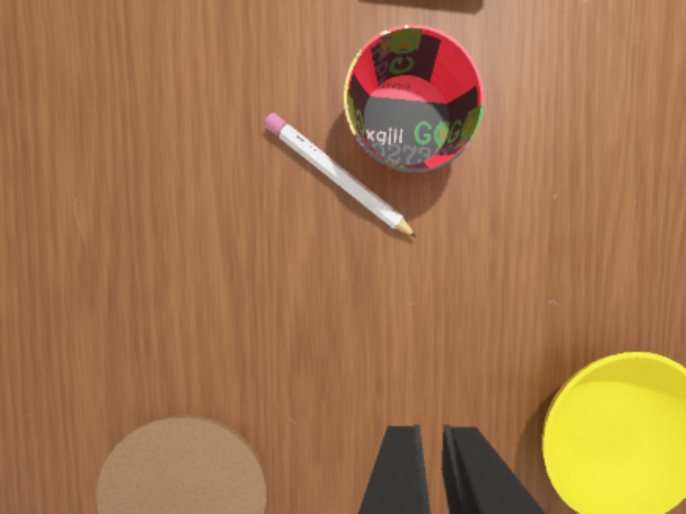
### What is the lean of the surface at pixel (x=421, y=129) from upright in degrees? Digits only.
90

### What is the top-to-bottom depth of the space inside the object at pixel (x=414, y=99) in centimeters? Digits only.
2.9

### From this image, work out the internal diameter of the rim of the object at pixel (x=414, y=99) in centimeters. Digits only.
7.0

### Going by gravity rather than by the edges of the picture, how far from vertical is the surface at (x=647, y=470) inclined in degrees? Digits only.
47

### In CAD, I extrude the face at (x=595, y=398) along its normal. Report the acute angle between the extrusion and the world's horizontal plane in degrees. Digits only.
90

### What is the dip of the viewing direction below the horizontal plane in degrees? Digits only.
88

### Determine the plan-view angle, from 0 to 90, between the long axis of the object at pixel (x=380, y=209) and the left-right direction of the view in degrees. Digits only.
38

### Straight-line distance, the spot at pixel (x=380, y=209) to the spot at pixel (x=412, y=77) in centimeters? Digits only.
8.0

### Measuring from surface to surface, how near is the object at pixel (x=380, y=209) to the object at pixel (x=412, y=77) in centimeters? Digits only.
1.7

